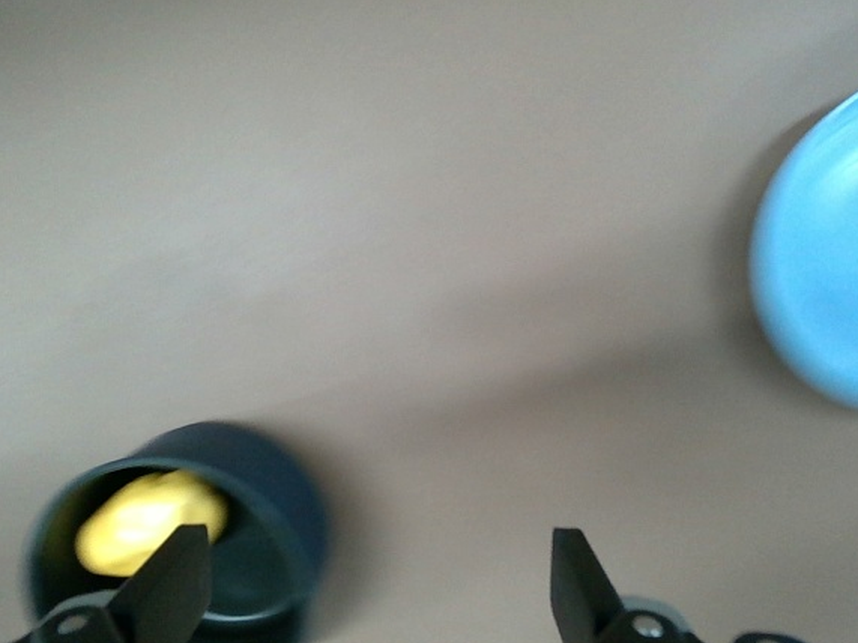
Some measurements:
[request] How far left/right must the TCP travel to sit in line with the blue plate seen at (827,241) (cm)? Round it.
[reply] 26 to the right
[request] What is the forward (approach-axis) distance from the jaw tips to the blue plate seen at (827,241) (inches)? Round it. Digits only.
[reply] 8
